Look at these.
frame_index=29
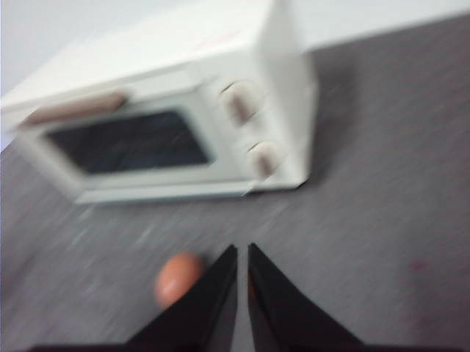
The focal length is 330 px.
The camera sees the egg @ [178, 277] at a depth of 34.3 cm.
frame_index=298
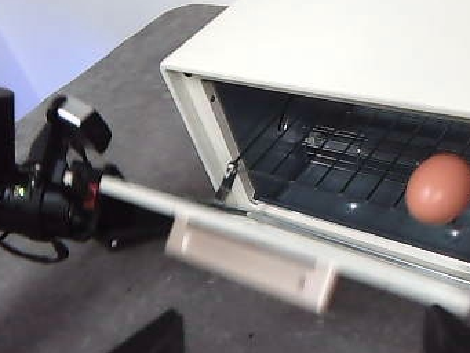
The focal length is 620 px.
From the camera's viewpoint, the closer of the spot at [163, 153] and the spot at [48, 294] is the spot at [48, 294].
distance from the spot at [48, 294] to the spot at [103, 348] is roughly 10.8 cm
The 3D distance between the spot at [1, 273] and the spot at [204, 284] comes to 23.9 cm.
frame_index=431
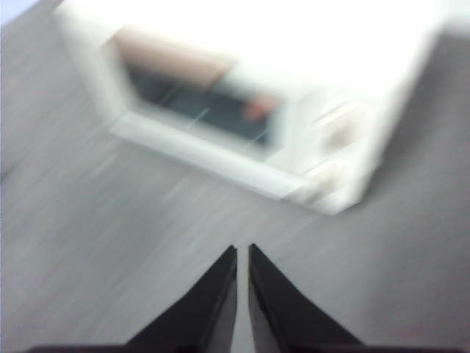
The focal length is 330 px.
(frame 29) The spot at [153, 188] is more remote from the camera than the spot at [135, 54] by 10.9 cm.
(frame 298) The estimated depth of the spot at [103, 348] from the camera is 56.5 cm.
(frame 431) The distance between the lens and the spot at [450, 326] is 33.9 cm.
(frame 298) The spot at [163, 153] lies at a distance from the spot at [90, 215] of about 23.1 cm.
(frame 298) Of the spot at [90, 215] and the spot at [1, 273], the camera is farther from the spot at [1, 273].
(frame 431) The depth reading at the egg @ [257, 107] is 31.8 cm.
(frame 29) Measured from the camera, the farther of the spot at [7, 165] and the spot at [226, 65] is the spot at [7, 165].
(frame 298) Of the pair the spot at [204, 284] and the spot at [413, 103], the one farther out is the spot at [204, 284].
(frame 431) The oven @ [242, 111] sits 33.3 cm from the camera.
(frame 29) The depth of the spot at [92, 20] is 75.1 cm.
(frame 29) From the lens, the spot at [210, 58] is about 29.0 cm away.
